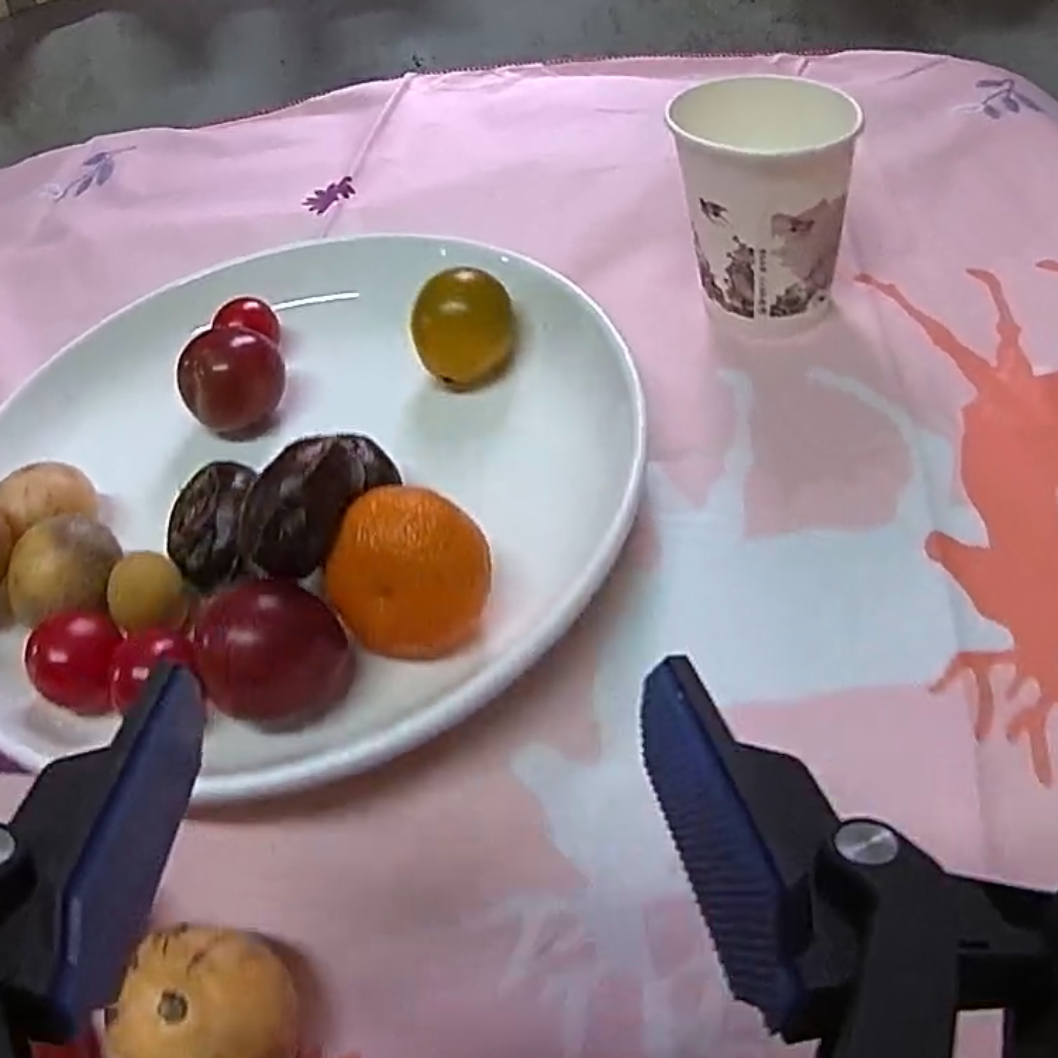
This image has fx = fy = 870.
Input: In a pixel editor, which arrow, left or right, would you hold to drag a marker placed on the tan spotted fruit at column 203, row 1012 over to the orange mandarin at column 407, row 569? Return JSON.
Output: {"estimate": "right"}
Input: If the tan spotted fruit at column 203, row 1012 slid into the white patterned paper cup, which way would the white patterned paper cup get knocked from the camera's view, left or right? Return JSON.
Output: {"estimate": "right"}
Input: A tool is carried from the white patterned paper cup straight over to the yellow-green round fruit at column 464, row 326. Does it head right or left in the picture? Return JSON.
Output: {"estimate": "left"}
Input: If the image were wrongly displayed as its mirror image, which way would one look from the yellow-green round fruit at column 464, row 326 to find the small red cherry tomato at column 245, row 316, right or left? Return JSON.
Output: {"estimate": "right"}
